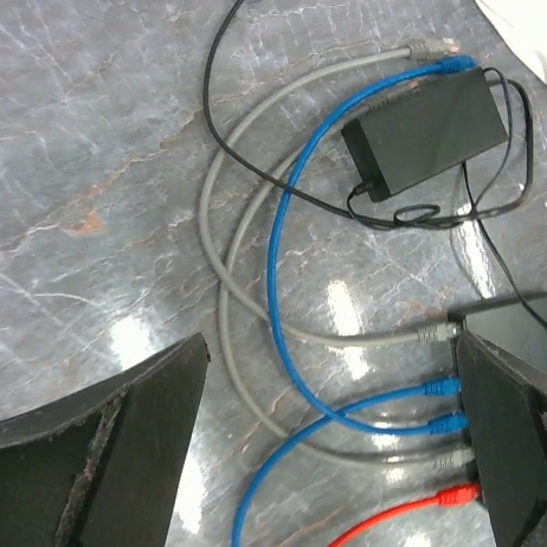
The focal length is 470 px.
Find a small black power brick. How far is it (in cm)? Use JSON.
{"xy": [443, 123], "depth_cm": 32.2}
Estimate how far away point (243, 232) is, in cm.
31.8
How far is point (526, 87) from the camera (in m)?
0.387
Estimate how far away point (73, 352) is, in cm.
29.3
